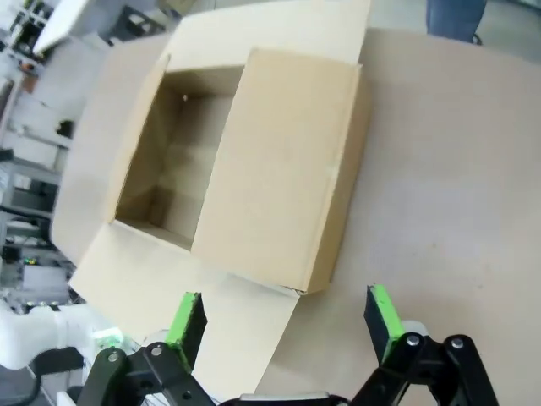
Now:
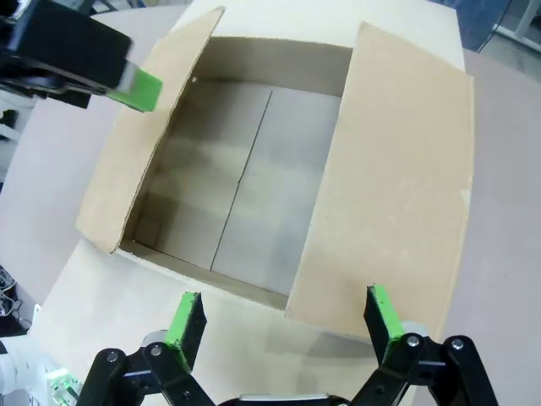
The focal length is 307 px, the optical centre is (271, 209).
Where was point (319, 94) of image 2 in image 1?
hidden
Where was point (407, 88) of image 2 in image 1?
[280, 94]
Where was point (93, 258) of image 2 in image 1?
[110, 233]
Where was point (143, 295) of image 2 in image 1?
[135, 254]
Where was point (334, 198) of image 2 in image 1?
[217, 183]
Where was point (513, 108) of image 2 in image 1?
[451, 79]
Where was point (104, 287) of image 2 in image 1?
[115, 250]
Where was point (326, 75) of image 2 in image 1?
hidden
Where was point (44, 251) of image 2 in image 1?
[90, 236]
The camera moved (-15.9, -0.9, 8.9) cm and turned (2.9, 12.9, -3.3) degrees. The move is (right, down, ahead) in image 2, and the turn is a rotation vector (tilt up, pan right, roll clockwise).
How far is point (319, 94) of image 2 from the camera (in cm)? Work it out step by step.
Same point in image 1: hidden, so can't triangulate
Depth ≈ 36.1 cm
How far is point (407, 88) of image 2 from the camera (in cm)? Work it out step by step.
Same point in image 1: (280, 94)
Lens distortion: too large to triangulate
Depth ≈ 21.2 cm
